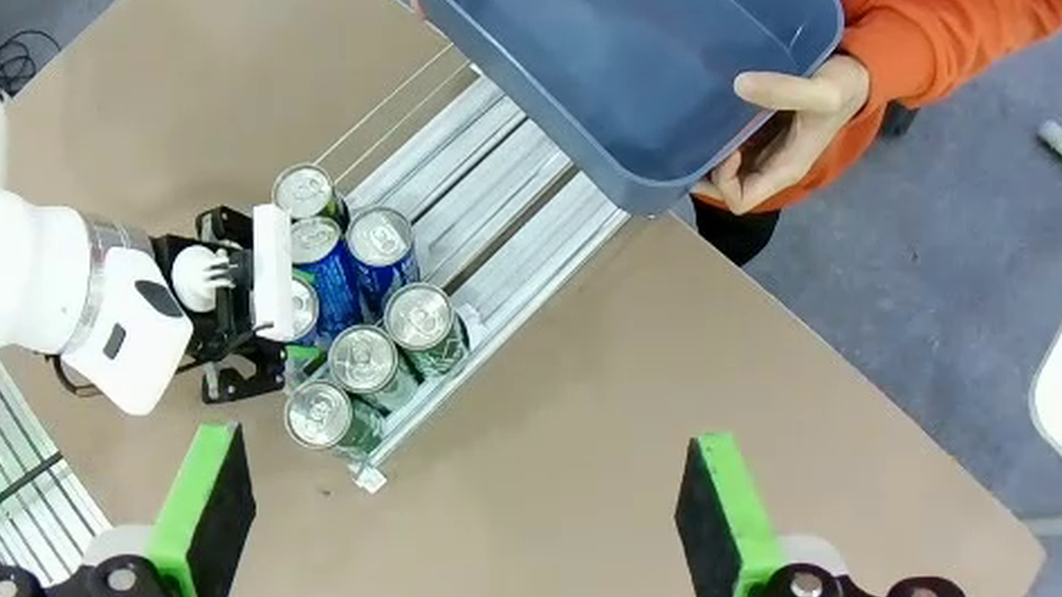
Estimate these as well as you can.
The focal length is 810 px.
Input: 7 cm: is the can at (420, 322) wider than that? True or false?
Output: false
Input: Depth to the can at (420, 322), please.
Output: 596 mm
